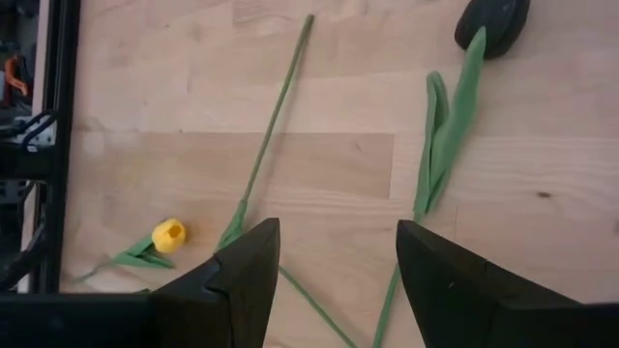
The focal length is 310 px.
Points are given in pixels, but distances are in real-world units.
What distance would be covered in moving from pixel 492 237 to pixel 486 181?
3.6 cm

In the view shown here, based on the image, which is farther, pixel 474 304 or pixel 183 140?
pixel 183 140

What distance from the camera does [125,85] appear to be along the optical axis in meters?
0.44

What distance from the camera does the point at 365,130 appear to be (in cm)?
24.5

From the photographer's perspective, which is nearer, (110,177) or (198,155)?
(198,155)

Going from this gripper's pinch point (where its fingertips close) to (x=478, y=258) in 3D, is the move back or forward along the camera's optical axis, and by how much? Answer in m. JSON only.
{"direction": "back", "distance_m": 0.035}

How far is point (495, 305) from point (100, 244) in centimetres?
53.9

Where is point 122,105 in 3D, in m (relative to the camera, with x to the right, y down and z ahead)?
(-0.268, -0.099, 0.441)

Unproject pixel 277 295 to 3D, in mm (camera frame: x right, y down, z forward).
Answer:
(-31, 109, 285)

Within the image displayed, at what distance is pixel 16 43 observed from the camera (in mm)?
2911

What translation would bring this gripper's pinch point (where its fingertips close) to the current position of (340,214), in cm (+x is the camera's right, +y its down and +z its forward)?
(1.4, 1.3, 14.4)

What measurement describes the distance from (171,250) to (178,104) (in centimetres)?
17.0

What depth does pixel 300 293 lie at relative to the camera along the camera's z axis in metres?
0.27

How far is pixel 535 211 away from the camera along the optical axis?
0.18 m

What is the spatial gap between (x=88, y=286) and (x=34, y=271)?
5.29 inches

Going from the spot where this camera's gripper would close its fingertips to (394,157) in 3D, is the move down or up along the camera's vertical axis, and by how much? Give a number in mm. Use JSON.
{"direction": "up", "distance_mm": 32}

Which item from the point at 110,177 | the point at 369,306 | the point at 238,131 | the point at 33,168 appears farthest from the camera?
the point at 33,168

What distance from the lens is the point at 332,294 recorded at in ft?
0.84

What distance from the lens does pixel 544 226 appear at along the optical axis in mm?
183

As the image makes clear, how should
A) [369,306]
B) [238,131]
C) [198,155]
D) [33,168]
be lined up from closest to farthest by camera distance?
[369,306], [238,131], [198,155], [33,168]

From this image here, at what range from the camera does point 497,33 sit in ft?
0.58

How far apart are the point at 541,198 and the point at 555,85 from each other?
67 mm

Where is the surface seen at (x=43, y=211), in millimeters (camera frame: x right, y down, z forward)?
(-452, 60, 522)

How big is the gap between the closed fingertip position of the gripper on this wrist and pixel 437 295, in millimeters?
39

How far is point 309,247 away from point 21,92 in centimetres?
179.8

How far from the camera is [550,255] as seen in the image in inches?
7.10

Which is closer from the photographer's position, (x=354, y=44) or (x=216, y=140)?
(x=354, y=44)
